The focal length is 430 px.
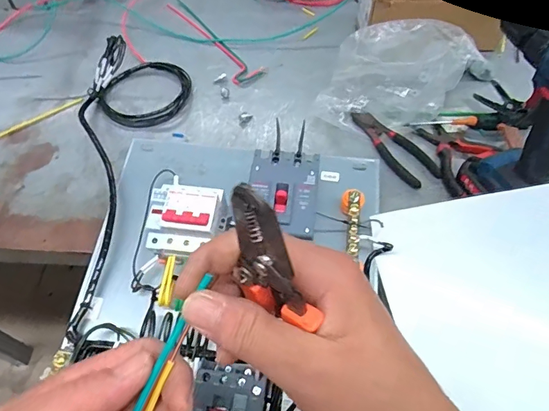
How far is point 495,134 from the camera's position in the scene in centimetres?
61.2

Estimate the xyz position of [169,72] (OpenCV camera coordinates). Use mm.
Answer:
(-168, -212, 694)

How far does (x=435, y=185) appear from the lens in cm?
56.5

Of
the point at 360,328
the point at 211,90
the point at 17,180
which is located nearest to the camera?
the point at 360,328

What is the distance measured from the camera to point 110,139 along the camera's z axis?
0.64m

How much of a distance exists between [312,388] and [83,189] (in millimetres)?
471

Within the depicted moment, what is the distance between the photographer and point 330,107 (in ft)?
2.08

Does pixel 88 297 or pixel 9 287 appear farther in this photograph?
pixel 9 287

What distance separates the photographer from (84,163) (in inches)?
23.23

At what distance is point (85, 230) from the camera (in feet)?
1.73

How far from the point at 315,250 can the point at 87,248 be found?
384 mm

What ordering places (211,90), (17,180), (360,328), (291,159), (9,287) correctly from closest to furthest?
(360,328) < (291,159) < (17,180) < (211,90) < (9,287)

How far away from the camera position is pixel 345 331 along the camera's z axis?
0.648 ft

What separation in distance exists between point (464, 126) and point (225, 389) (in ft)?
1.65

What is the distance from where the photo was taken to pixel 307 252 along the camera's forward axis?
8.37 inches

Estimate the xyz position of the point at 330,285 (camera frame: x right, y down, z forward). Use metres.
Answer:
(0.027, 0.038, 0.208)

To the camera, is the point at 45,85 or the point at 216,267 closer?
the point at 216,267

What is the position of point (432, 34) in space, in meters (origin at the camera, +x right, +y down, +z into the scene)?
(0.224, -0.243, 0.615)

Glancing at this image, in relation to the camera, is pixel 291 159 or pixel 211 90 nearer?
pixel 291 159

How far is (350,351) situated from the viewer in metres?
0.19

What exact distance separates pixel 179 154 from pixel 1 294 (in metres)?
0.85

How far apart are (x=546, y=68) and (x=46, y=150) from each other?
24.07 inches

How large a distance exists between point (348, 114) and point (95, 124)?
0.38 m
